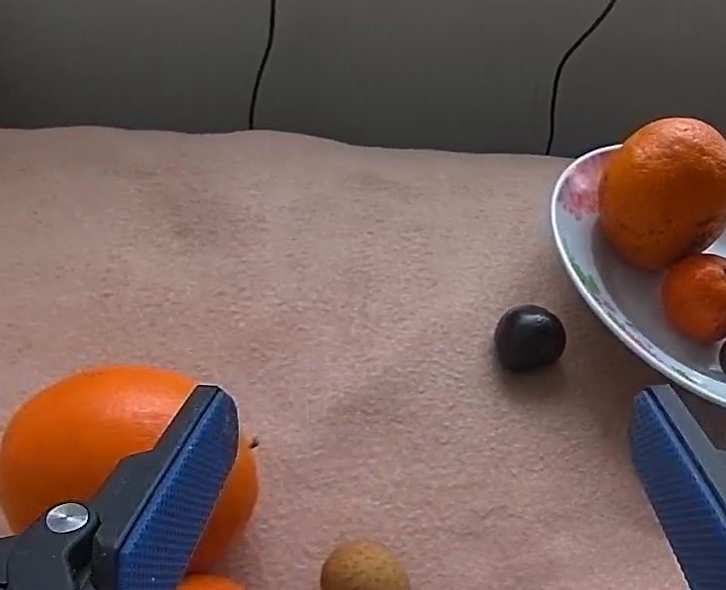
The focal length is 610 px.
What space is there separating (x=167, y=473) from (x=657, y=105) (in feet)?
1.69

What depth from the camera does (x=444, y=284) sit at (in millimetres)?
261

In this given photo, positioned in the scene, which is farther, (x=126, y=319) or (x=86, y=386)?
(x=126, y=319)

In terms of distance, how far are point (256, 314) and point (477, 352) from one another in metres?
0.09

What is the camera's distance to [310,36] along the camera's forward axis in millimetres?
411

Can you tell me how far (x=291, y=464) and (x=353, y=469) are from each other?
0.02 meters

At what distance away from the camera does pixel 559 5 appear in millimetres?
401

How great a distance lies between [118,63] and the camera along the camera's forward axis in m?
0.42

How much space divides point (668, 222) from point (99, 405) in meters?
0.22

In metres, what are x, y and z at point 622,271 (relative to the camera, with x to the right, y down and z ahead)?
(0.122, -0.009, 0.267)

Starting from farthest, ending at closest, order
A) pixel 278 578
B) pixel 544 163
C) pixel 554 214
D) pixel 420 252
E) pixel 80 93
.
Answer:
pixel 80 93, pixel 544 163, pixel 420 252, pixel 554 214, pixel 278 578

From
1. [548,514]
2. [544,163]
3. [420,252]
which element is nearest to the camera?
[548,514]

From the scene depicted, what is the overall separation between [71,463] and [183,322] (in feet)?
0.34

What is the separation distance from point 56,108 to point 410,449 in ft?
1.36

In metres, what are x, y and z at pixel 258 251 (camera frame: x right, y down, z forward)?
(-0.045, -0.019, 0.261)

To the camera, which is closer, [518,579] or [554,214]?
[518,579]

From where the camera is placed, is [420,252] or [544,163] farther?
[544,163]

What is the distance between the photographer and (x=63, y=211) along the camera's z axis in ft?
0.87

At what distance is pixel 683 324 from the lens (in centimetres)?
23.6

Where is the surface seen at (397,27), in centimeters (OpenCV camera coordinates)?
(2.2, -19.3, 40.9)

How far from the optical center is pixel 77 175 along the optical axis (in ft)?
0.93

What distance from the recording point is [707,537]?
0.07m

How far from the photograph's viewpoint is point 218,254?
25.8 cm
